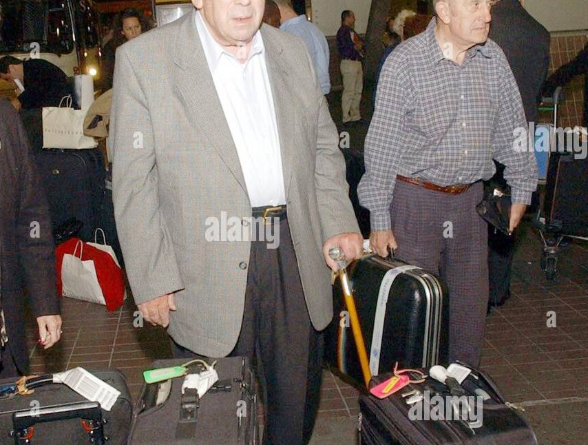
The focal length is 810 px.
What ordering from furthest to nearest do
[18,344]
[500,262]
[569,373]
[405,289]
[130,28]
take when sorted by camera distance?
[130,28] > [500,262] > [569,373] > [405,289] > [18,344]

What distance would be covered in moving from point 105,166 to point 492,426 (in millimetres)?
5033

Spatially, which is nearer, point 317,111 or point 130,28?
point 317,111

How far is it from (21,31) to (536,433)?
11.1 meters

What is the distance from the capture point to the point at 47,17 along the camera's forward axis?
13.0 m

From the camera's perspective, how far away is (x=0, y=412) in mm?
2399

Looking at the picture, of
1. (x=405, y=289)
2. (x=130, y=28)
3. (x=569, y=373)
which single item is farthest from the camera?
(x=130, y=28)

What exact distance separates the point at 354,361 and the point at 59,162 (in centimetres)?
392

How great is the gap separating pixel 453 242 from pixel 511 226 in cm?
46

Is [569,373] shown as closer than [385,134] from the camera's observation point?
No

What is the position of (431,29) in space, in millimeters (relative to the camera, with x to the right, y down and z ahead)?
(626, -882, 3824)

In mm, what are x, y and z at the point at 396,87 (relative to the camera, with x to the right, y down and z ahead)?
(457, -603, 3731)

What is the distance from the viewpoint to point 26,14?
1287 cm

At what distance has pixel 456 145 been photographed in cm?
372

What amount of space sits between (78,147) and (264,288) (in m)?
4.12

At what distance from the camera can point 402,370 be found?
2.74 m

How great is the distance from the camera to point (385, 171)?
12.5 feet

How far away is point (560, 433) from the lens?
404cm

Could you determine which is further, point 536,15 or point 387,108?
point 536,15

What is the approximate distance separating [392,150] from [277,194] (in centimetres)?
98

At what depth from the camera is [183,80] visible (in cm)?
284

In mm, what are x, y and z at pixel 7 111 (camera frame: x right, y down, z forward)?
(-979, -380, 2745)

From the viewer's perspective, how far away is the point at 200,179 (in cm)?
284
